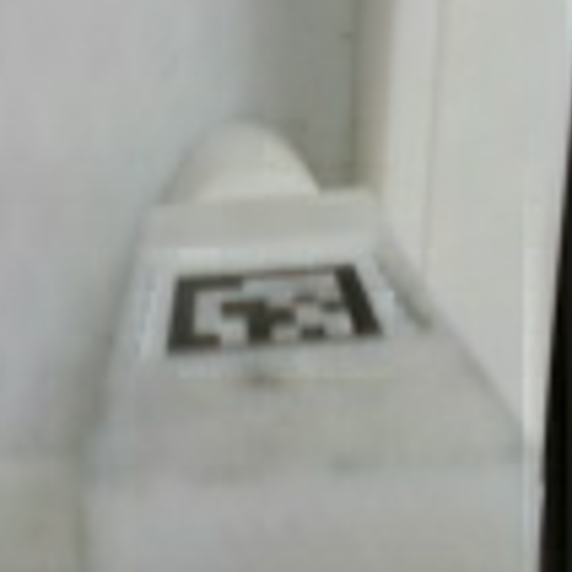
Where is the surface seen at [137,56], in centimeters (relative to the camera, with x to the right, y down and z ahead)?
(-2.5, -2.2, 14.5)

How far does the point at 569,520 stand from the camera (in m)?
0.173

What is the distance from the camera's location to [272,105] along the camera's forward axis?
14.9 cm

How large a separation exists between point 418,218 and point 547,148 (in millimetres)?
20

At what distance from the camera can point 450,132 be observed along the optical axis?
128 mm

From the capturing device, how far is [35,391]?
15.2 centimetres

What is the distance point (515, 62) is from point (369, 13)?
0.026 meters

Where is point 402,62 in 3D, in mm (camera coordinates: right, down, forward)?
(17, -18, 125)

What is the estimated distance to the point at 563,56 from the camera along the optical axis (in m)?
0.128

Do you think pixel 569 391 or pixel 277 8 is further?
pixel 569 391

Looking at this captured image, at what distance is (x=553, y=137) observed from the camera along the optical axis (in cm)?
13.0

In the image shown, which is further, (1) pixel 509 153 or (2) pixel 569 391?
(2) pixel 569 391

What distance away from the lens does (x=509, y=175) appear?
13.0cm

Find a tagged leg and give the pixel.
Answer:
(294, 542)

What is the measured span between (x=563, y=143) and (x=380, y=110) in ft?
0.089

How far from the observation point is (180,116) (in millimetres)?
148
